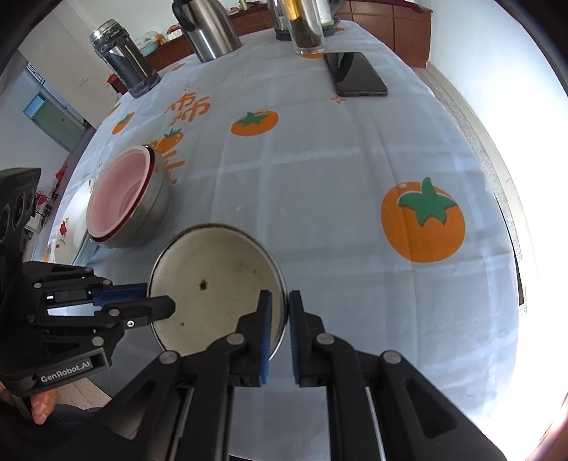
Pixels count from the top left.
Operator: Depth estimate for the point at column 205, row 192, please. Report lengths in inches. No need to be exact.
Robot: 9 inches.
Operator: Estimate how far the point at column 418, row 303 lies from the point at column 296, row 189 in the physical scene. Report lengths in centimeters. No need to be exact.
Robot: 15 centimeters.
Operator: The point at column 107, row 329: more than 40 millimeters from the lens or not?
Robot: Yes.
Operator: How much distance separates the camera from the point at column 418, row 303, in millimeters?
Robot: 139 millimeters.
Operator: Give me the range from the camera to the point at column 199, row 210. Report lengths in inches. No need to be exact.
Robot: 9 inches.
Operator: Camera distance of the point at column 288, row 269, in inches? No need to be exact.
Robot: 7 inches.
